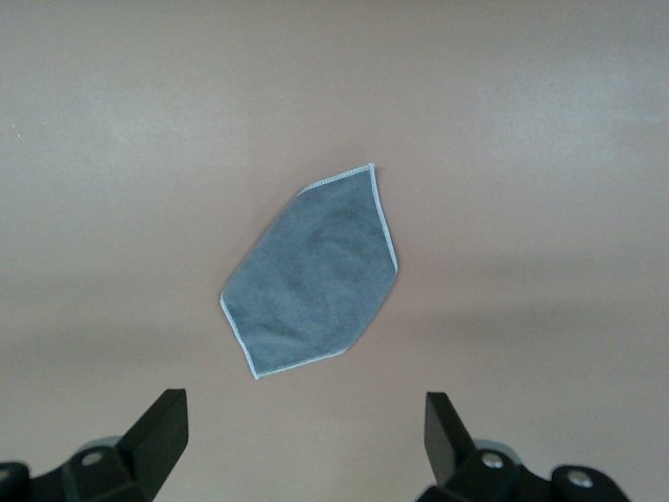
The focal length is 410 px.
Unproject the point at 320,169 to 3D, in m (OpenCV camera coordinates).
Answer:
(-0.022, -0.107, 0.526)

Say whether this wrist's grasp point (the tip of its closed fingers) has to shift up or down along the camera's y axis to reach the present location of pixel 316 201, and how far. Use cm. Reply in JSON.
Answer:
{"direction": "up", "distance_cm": 12.7}

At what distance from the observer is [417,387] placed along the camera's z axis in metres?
0.573

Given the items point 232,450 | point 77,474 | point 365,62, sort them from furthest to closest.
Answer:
point 232,450, point 365,62, point 77,474

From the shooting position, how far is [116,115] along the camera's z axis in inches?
20.17

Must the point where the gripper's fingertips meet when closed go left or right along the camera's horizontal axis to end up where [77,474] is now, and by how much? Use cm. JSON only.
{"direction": "left", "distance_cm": 5.3}

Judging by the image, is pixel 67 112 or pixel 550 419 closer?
pixel 67 112

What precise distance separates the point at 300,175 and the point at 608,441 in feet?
1.922

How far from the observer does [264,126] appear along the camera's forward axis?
1.695ft

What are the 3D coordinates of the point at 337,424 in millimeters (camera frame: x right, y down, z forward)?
(0, 247, 582)

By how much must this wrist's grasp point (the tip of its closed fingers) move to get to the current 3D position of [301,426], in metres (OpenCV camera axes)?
(-0.040, 0.191, 0.419)

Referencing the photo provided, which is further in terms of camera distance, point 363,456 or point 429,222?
point 363,456

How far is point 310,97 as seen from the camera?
511 millimetres

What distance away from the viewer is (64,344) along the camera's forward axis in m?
0.562

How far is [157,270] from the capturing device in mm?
546

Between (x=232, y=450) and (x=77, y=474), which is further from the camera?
(x=232, y=450)

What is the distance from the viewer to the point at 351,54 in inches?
19.80

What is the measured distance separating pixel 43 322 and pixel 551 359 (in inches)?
28.02

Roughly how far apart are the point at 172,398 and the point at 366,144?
437mm

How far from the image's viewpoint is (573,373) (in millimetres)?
569

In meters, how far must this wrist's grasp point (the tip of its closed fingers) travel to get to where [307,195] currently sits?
0.389

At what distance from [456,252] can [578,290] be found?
0.179m

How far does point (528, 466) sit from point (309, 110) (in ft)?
1.951

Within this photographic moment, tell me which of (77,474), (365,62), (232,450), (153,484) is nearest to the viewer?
(77,474)

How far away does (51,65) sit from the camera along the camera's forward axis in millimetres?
502

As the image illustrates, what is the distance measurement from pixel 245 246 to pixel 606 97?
505mm

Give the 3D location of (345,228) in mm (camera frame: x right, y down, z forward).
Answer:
(11, -32, 535)
